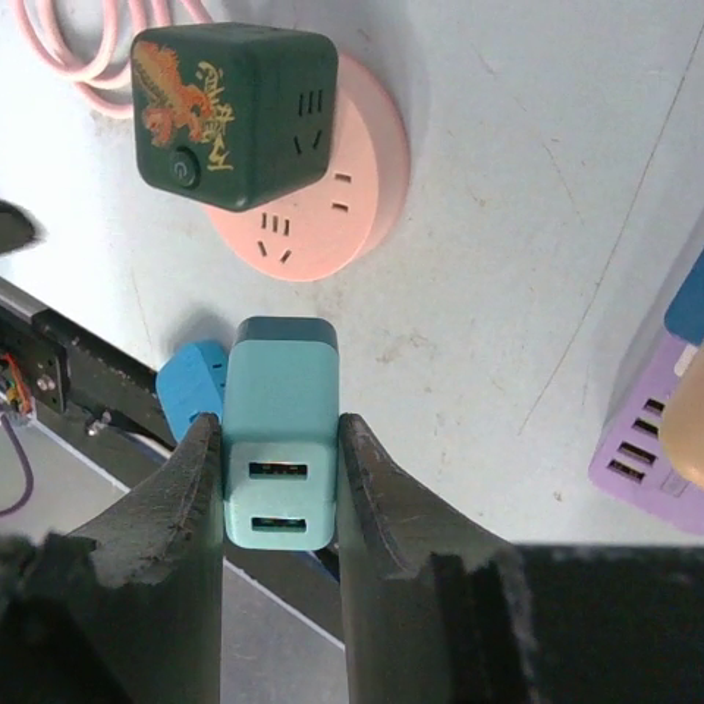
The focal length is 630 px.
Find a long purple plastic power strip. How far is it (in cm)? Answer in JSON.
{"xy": [632, 477], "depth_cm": 24.5}
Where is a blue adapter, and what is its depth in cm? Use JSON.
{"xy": [279, 421], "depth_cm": 13.8}
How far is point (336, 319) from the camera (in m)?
0.336
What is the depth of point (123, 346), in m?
0.460
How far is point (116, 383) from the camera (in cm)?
48.2
